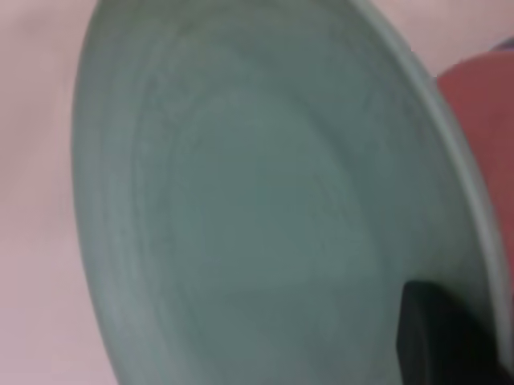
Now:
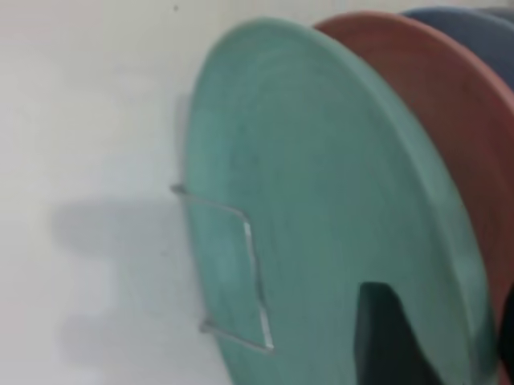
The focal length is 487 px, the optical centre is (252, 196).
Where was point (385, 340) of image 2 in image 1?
on the gripper
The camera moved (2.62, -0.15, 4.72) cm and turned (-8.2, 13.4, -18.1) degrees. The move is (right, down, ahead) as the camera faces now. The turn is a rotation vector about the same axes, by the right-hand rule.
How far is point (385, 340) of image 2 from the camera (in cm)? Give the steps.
In image 1: it moves with the camera, so can't triangulate
Depth ~ 9.6 cm
